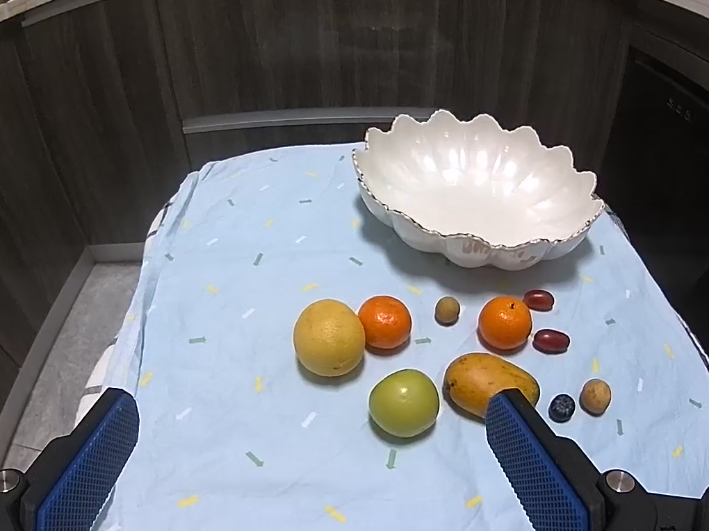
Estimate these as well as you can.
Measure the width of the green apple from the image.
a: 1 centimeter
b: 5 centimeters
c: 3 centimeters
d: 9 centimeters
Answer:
b
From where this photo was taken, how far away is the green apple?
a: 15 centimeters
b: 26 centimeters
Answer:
b
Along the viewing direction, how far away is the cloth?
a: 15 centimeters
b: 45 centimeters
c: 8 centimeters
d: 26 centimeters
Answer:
d
